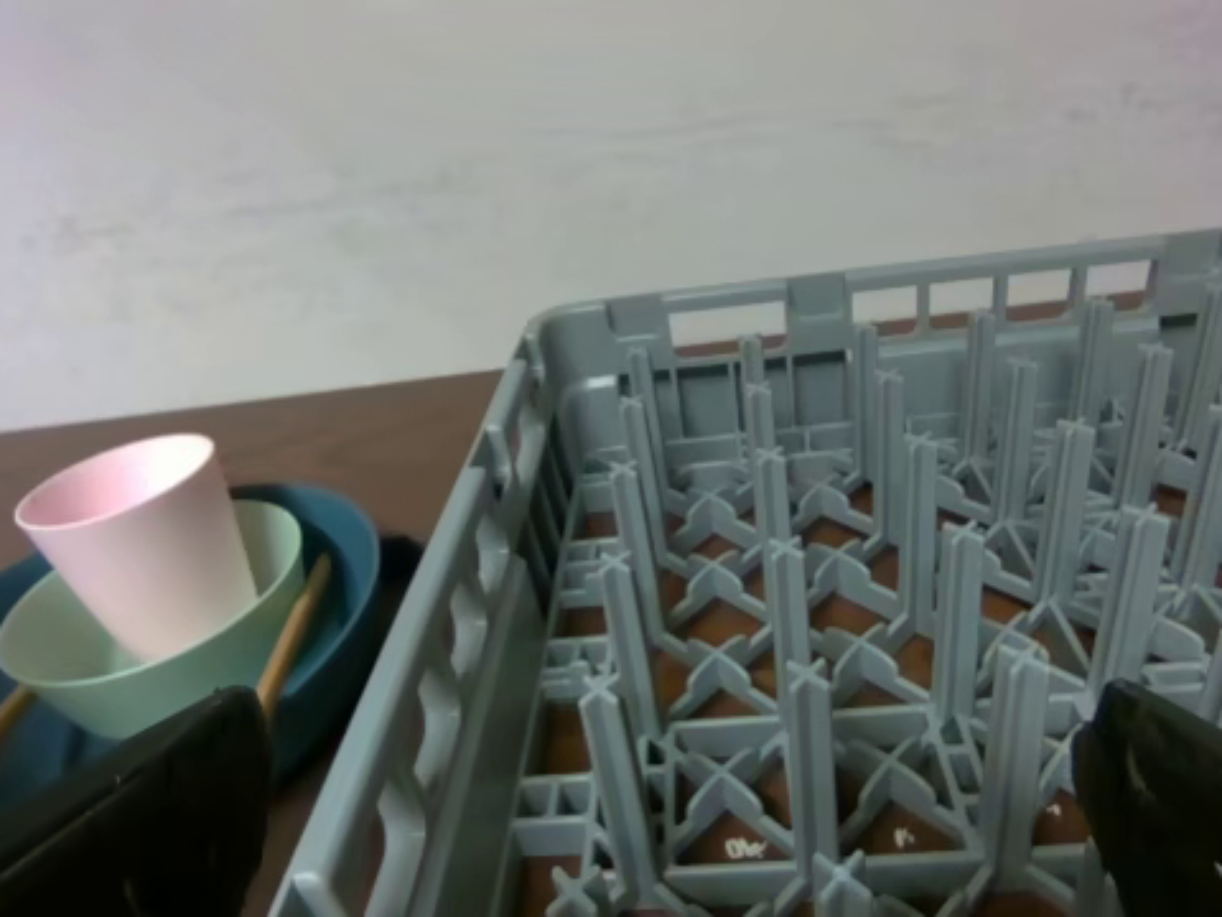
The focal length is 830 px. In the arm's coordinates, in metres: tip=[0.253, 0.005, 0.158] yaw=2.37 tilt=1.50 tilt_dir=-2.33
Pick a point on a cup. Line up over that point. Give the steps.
Cup: pixel (128, 518)
Going straight down, the gripper lands: below the image
Error right in the image ≈ -0.217 m
Error up in the image ≈ 0.193 m
Image right, in the arm's axes = (cos(yaw), sin(yaw)) = (cos(2.37), sin(2.37)) = (-0.717, 0.697)
Image up, in the arm's axes = (-sin(yaw), cos(yaw)) = (-0.697, -0.717)
Move = error right × image right + error up × image up = -0.217 × (-0.717, 0.697) + 0.193 × (-0.697, -0.717) = (0.021, -0.290) m
Target = tip + move = (0.253, 0.005) + (0.021, -0.290) = (0.274, -0.285) m
Distance to move = √(0.021² + (-0.290)²) = 0.291 m
Already lined up (within 0.02 m)? 0.291 ≥ 0.02, so no
